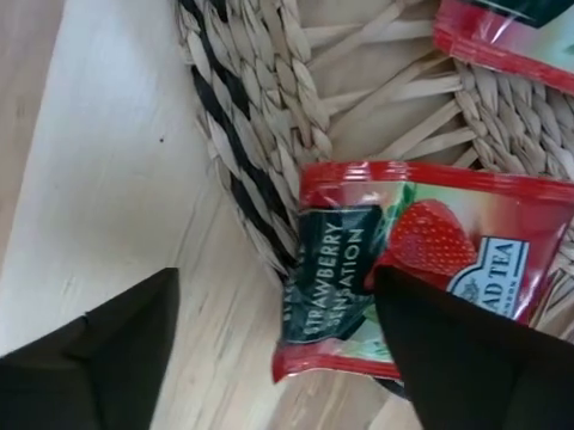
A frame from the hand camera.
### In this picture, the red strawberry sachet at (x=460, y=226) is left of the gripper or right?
right

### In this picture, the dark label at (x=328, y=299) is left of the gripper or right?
right

